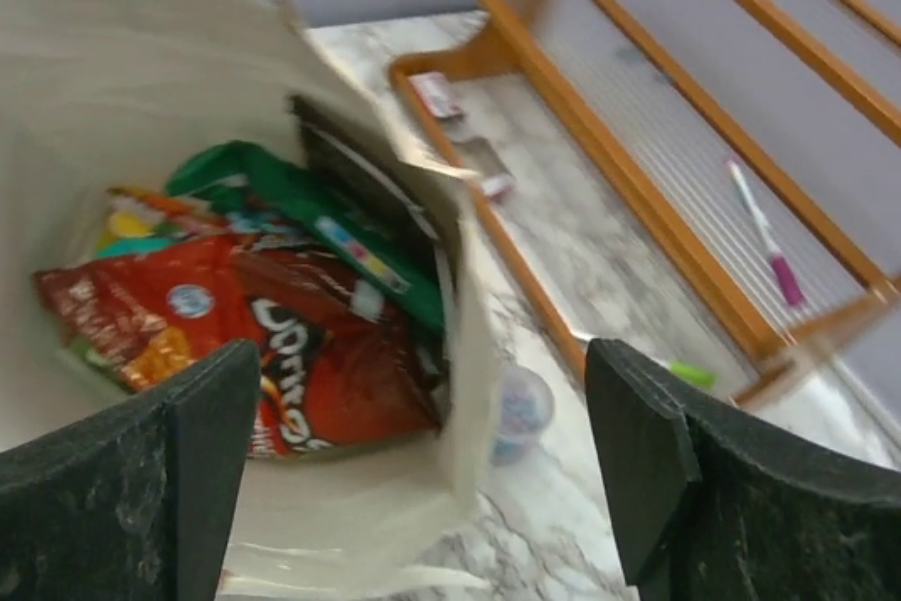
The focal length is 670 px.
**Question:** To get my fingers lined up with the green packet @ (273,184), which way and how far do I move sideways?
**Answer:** Should be 8.6 centimetres to the left.

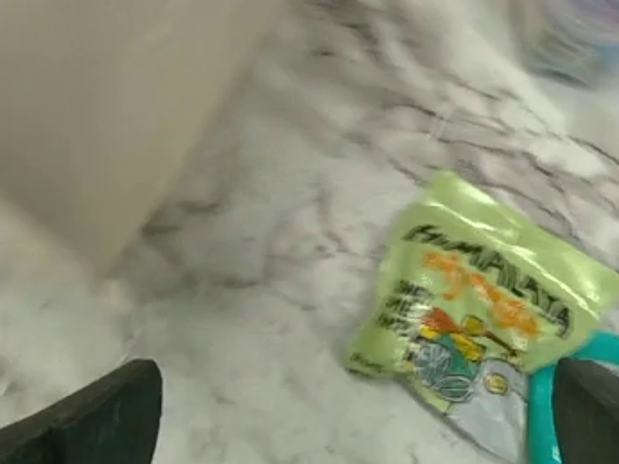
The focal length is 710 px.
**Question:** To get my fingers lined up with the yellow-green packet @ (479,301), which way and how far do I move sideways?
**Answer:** Should be 4.4 centimetres to the right.

